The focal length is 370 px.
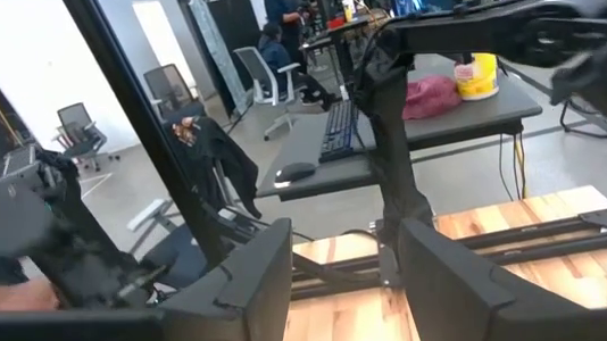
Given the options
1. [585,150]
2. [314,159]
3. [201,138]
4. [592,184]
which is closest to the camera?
[314,159]

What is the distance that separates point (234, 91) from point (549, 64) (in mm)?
4944

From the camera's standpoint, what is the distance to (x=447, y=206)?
2289 mm

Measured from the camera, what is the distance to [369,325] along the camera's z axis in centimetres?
64.7

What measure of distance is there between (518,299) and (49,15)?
6188mm

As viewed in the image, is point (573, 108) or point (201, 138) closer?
point (201, 138)

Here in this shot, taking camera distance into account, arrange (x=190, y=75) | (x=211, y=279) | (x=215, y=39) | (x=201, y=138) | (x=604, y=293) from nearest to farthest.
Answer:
(x=211, y=279), (x=604, y=293), (x=201, y=138), (x=215, y=39), (x=190, y=75)

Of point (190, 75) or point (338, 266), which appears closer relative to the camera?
point (338, 266)

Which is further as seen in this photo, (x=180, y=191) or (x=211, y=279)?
(x=180, y=191)

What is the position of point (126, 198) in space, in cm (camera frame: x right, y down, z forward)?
(-198.7, 31.4, 417.7)

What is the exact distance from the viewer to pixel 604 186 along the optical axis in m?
2.001

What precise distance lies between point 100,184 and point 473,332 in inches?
219.25

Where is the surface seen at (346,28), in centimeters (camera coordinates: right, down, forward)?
(40.2, -132.5, 343.5)

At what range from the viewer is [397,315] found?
2.125ft

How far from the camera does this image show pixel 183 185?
0.657 m

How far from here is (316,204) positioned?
9.310 ft

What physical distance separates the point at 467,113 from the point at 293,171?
0.508 metres

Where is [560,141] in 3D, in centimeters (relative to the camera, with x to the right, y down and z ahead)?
(181.6, -20.4, 252.5)

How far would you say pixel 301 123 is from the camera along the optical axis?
154.7 centimetres

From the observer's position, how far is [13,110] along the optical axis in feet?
16.045

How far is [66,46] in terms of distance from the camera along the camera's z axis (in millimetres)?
5019

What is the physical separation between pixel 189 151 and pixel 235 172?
26.2cm

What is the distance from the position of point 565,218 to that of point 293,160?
748 mm
